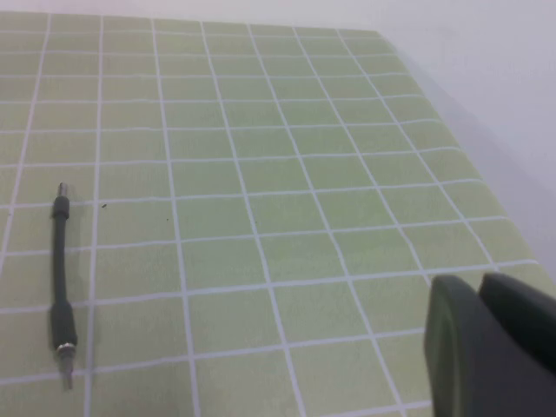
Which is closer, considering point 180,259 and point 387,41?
point 180,259

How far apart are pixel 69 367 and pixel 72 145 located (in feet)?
0.487

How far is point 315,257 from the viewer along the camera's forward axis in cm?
26.2

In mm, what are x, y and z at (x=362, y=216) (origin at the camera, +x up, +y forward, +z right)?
(2, 290, 48)

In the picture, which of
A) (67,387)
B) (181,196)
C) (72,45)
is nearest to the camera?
(67,387)

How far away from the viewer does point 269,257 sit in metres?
0.258

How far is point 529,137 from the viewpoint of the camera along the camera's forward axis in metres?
0.433

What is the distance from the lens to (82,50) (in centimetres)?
39.0

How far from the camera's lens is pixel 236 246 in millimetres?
261

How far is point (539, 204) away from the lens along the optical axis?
1.437 ft

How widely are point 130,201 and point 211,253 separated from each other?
5.5 cm

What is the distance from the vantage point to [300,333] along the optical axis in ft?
0.748

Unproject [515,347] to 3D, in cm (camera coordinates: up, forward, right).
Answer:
(-2.1, 8.5, 3.8)

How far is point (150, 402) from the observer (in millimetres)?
197

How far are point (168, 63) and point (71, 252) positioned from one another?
0.198 metres

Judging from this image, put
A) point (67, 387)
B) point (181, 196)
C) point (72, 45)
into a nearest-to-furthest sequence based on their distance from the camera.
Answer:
1. point (67, 387)
2. point (181, 196)
3. point (72, 45)

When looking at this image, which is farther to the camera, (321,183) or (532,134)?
(532,134)

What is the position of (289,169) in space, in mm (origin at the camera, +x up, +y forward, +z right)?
(30, 314, 8)

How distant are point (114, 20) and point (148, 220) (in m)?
0.243

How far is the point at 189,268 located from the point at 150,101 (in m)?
0.152

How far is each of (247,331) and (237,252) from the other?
0.046 meters

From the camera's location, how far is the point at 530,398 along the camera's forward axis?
2.73 inches
